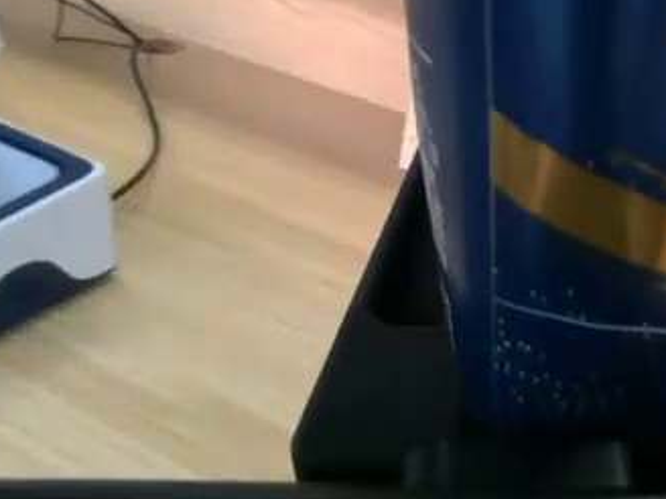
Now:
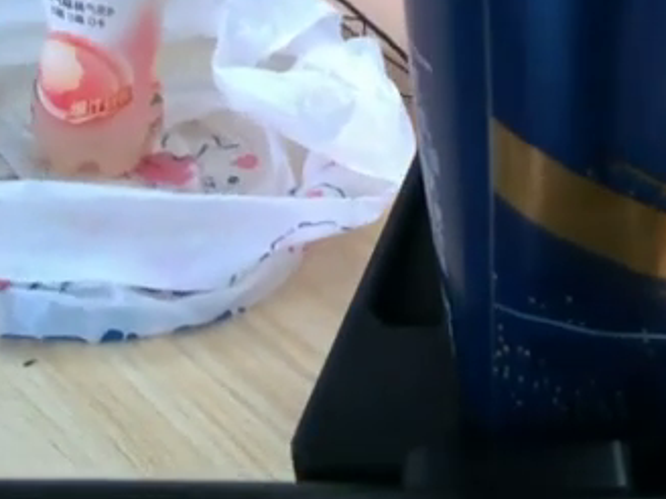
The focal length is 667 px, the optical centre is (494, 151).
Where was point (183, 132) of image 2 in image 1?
out of view
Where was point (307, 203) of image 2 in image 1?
out of view
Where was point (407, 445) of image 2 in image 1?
on the gripper
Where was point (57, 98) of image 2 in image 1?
out of view
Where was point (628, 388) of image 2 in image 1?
on the gripper
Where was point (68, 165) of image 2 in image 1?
out of view
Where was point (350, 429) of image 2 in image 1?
on the gripper
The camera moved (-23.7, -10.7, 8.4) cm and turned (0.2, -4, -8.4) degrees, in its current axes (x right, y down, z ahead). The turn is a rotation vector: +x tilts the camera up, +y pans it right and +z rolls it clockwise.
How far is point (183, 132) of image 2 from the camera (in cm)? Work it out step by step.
In image 1: out of view, so can't triangulate
Depth by eye ≈ 38.3 cm
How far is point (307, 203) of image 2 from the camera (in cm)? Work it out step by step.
In image 1: out of view, so can't triangulate
Depth by eye ≈ 30.4 cm
